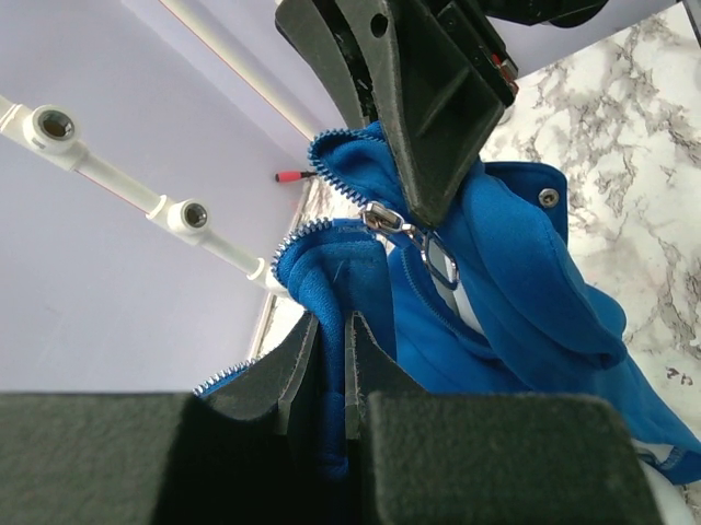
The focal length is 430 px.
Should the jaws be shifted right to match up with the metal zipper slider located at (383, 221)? Yes.
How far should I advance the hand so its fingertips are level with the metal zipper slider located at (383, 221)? The metal zipper slider located at (383, 221): 3.0 centimetres.
